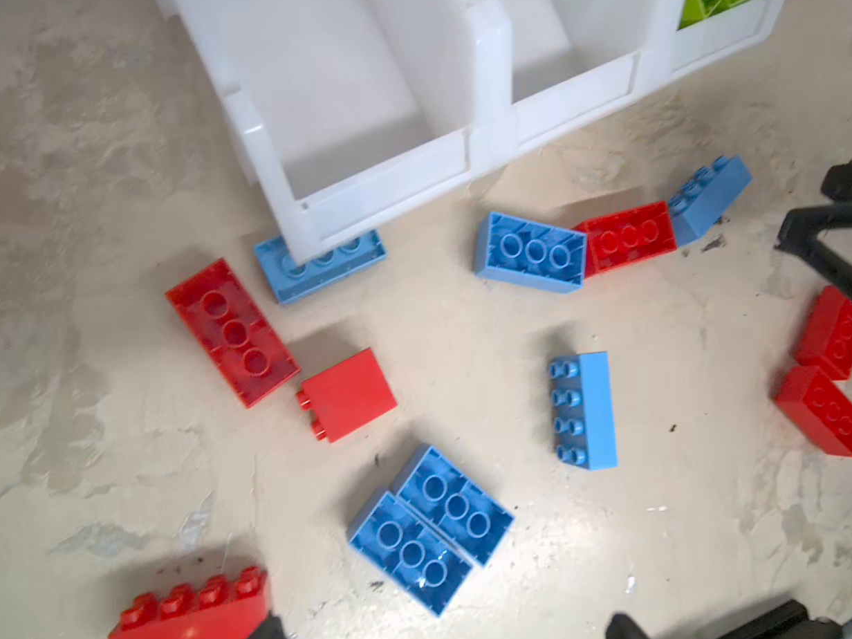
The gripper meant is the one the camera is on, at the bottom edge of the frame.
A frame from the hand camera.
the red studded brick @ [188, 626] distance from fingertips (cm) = 17.0
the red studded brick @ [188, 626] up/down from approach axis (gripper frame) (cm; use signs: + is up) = -10.1
